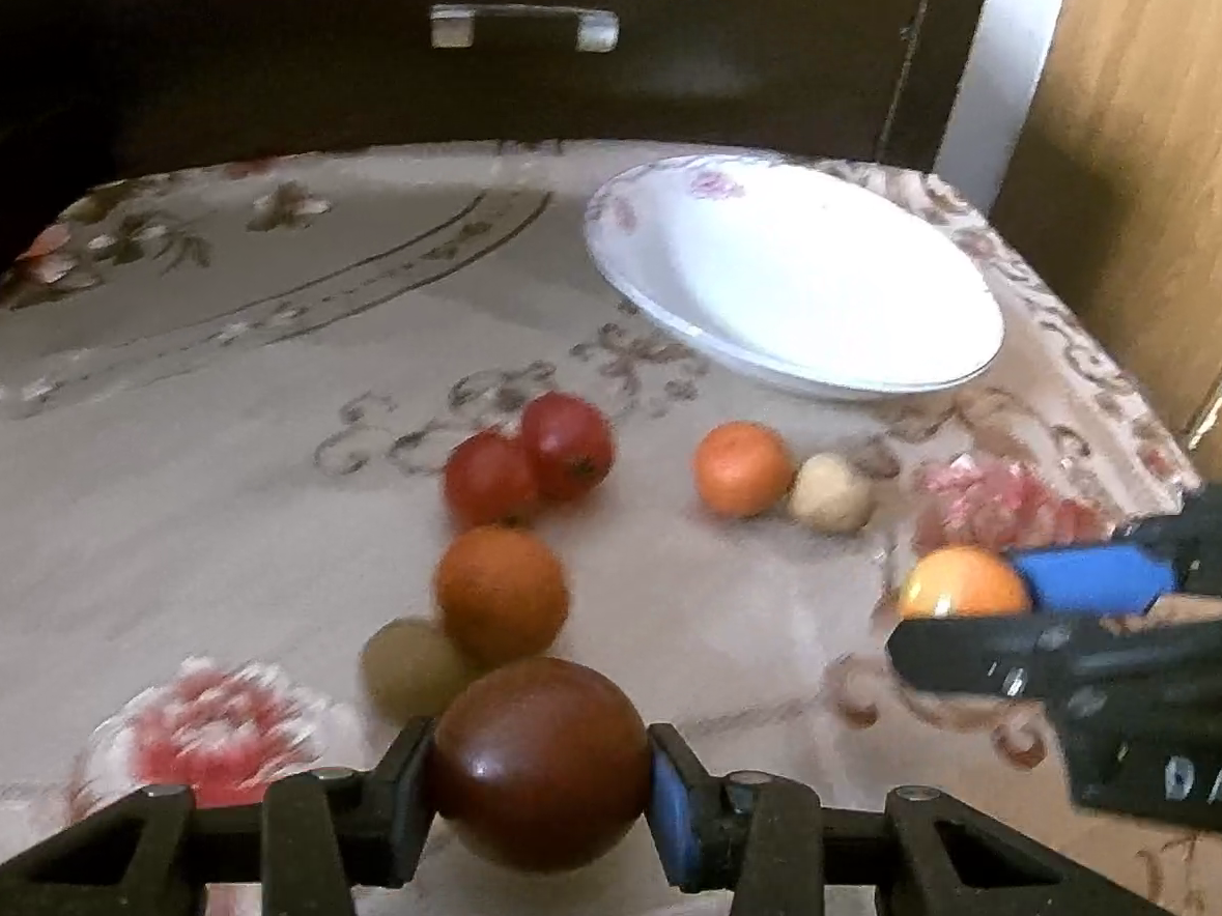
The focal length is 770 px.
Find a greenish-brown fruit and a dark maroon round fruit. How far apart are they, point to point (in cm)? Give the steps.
Greenish-brown fruit: pixel (409, 666), depth ≈ 16.8 cm
Dark maroon round fruit: pixel (539, 763), depth ≈ 11.6 cm
Difference in the image plane ≈ 3.0 cm
Depth difference = 16.8 - 11.6 = 5.2 cm
Distance = sqrt(difference in the image plane^2 + depth difference^2) = sqrt(3.0^2 + 5.2^2) = 6.0 cm
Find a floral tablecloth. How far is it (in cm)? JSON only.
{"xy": [121, 504], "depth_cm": 20.7}
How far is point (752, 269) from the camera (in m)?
0.305
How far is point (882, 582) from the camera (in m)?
0.215
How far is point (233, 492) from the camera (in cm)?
21.6
